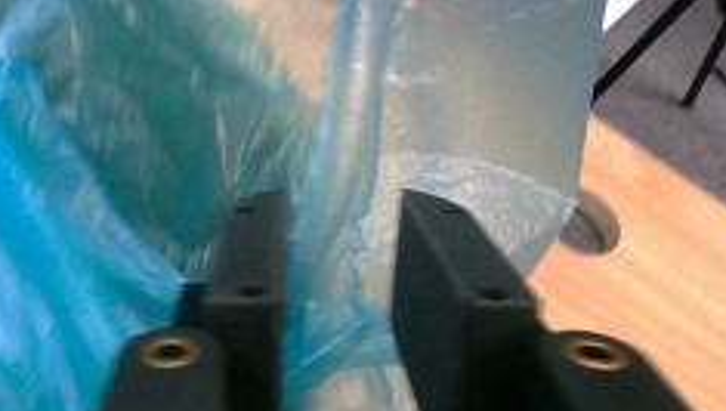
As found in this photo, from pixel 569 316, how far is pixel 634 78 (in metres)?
1.226

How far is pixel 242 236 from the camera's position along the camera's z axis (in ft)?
0.304

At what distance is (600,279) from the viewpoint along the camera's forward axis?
0.408 metres

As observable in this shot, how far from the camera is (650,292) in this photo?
1.350 ft

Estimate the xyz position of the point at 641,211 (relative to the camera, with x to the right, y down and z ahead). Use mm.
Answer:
(172, 4, 446)

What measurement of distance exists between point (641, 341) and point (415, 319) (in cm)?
33.5

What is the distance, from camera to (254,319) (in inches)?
2.97

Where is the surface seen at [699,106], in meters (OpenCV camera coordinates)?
(0.681, -0.201, 1.478)

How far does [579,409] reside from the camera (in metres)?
0.065

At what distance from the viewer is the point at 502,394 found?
79 millimetres

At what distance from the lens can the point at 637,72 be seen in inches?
59.02

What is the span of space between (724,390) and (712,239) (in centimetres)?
10.2

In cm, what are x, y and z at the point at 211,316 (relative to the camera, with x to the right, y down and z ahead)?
(-1.7, 1.3, 7.5)

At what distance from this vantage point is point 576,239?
1.384ft

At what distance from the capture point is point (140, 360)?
2.64 inches
